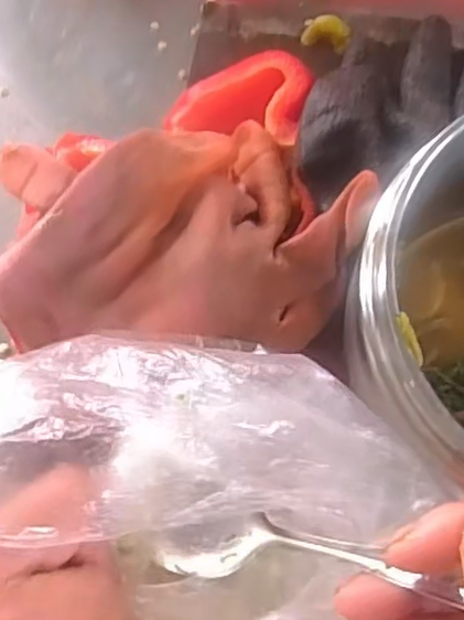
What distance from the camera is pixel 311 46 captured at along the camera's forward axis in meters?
0.387

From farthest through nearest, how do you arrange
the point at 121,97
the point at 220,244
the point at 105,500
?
the point at 121,97 > the point at 220,244 > the point at 105,500

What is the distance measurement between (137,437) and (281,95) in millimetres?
193

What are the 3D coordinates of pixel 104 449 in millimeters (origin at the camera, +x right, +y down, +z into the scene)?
(-36, 39, 208)

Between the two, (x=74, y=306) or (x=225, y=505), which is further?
(x=74, y=306)

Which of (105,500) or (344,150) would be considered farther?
(344,150)

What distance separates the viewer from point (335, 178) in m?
0.317

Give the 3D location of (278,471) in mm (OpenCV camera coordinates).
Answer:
(13, 46, 213)

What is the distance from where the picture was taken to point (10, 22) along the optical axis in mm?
404

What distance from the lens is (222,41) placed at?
39.5 cm

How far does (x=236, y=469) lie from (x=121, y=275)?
0.114 meters

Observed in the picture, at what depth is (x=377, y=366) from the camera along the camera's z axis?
0.234 metres

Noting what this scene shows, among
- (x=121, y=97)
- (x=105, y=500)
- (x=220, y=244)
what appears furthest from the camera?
(x=121, y=97)

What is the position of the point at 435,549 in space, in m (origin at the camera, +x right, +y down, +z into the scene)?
(0.056, 0.066, 0.203)

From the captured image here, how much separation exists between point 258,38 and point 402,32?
0.258ft

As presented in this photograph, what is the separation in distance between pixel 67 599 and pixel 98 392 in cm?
6.1

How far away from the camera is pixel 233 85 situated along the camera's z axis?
1.120 ft

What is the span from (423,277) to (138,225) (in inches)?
5.09

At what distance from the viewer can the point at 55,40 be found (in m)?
0.402

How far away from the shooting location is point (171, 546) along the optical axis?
259mm

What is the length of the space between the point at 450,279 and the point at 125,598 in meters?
0.189

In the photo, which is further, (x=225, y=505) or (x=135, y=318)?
(x=135, y=318)

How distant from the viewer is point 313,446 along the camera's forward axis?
0.216 meters
